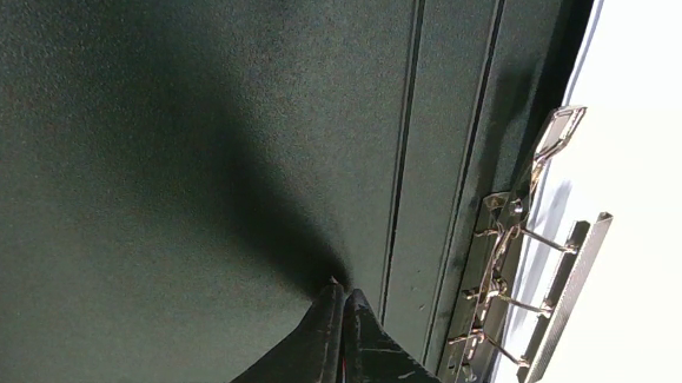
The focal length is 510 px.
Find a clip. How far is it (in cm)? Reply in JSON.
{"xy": [479, 321], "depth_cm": 17.3}
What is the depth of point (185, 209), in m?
0.115
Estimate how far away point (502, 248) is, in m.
0.153
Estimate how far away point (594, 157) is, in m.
0.145
